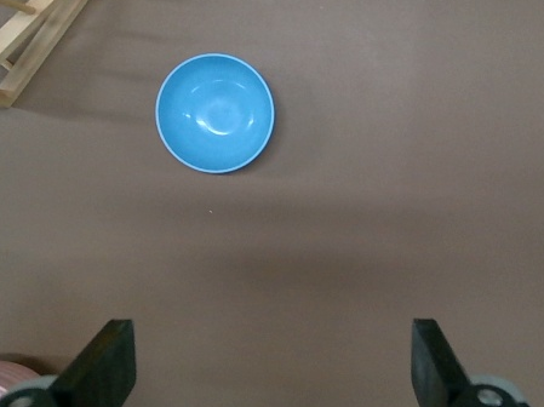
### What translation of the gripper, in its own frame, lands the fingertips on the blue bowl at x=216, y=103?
left 96 millimeters, up 85 millimeters and forward 408 millimeters

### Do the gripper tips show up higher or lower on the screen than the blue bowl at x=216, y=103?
lower

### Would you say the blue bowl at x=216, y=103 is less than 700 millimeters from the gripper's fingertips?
yes

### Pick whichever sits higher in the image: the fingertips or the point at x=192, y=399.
the fingertips

